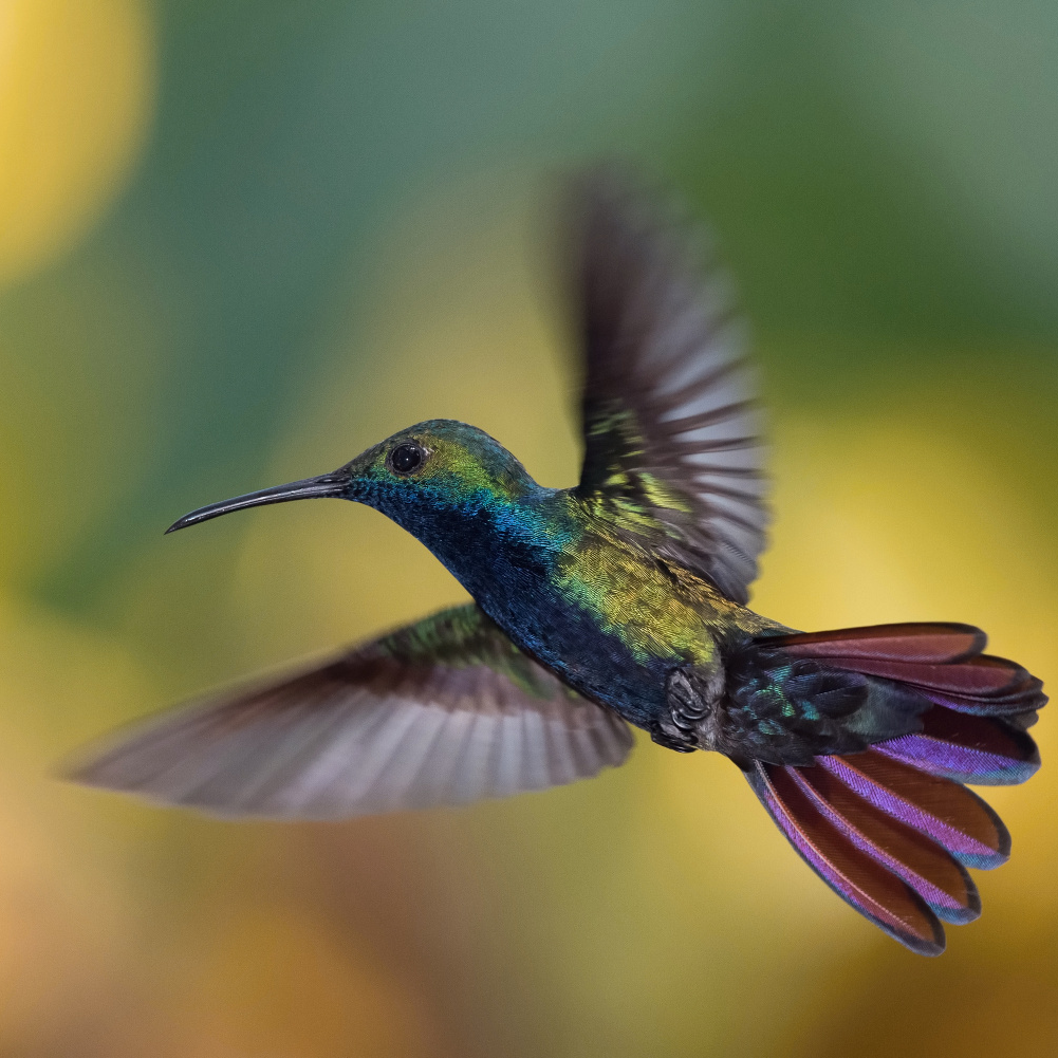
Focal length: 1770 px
What is the real-world size of the hummingbird near (619, 623) at its longest? -> 10.2 centimeters
